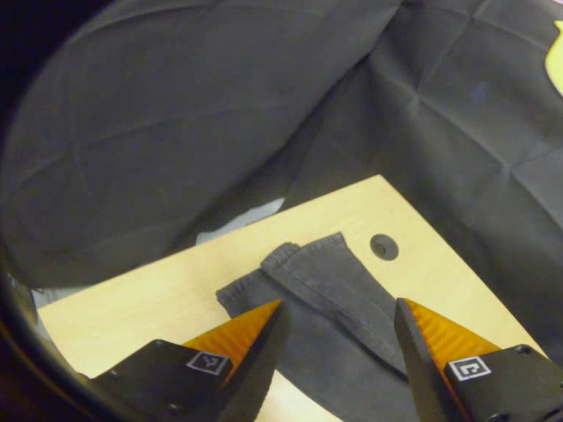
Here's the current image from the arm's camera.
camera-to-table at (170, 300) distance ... 12.5 inches
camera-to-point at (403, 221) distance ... 19.0 inches
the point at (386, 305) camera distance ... 13.3 inches
